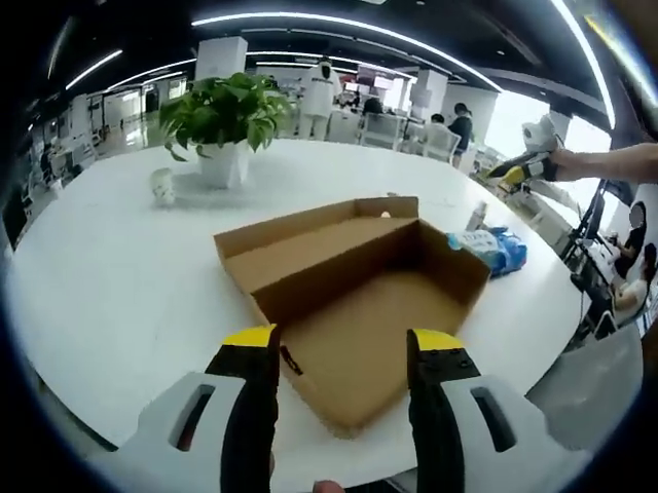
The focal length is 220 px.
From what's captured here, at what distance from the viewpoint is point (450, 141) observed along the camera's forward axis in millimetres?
2690

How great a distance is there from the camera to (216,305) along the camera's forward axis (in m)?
0.254

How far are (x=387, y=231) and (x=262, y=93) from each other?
1.440 feet

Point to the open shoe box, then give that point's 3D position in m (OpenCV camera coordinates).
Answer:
(355,298), at (0.025, 0.086, 0.304)

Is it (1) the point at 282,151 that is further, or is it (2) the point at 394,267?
(1) the point at 282,151

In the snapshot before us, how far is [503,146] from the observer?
3859 millimetres

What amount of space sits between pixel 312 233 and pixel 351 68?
6909 millimetres

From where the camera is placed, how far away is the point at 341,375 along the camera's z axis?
21.1 cm

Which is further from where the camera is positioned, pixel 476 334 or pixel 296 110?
pixel 296 110

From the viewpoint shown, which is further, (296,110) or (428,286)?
(296,110)

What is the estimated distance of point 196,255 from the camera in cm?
31.7

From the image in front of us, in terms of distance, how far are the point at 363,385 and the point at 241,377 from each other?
0.191m

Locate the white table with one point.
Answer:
(113, 277)

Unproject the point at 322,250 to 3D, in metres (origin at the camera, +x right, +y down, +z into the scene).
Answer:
(-0.020, 0.015, 0.275)

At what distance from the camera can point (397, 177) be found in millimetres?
766

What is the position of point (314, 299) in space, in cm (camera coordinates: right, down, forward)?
(-3.0, 7.7, 26.4)

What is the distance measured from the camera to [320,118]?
2.570m

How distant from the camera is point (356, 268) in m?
0.292

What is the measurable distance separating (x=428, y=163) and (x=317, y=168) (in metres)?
0.700
